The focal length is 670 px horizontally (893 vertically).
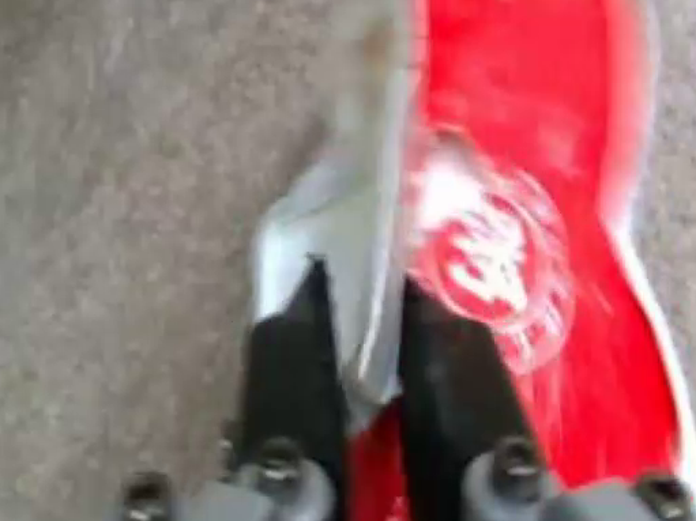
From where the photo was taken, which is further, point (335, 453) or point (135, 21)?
point (135, 21)

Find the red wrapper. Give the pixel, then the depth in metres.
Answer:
(544, 271), 0.153 metres

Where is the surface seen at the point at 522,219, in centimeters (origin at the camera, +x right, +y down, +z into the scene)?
(4.0, -0.7, 15.7)

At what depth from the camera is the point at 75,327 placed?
0.184 meters

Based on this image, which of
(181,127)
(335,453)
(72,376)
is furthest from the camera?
(181,127)

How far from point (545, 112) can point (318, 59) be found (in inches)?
3.25

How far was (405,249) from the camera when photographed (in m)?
0.135

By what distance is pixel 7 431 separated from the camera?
6.76 inches

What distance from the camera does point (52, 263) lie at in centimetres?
19.4

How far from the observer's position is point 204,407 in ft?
0.566

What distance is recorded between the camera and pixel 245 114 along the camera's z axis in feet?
0.703

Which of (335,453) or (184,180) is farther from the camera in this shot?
(184,180)

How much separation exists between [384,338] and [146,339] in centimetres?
8.6

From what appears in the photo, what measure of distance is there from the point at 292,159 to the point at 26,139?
0.091 meters

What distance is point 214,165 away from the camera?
0.676ft

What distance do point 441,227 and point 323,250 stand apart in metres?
0.028

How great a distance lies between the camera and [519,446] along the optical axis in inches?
3.67

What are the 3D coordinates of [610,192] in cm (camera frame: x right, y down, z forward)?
(6.3, -1.2, 16.6)
